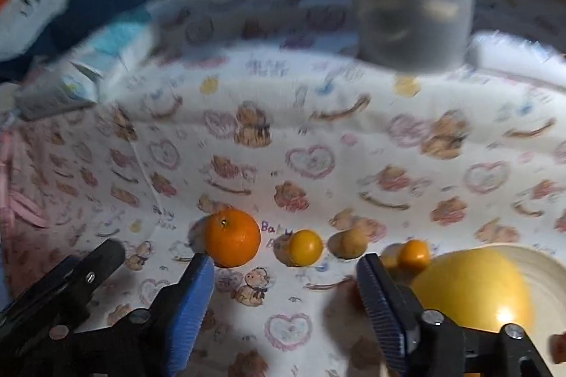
In reality, the yellow fruit at (306, 247) is 3 cm wide.
By my estimate, the yellow fruit at (306, 247) is 23 cm from the camera.
